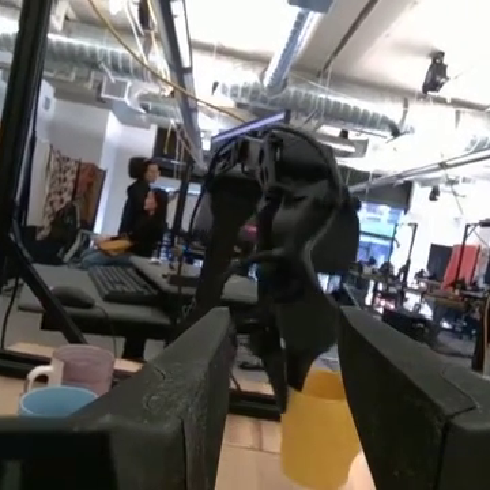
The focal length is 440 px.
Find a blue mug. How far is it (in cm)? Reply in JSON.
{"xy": [52, 402], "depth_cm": 50.3}
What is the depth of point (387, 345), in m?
0.081
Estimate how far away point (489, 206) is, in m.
5.013
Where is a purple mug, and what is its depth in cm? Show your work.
Location: (79, 368)
Edge pixels: (37, 367), (111, 371)
Size in the image = sqrt((111 - 37)**2 + (371 - 367)**2) = 74 px
True size ~ 9.9 cm
Depth = focal length * true size / size in the image = 440 * 9.9 / 74 = 58.9 cm
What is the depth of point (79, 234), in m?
4.797
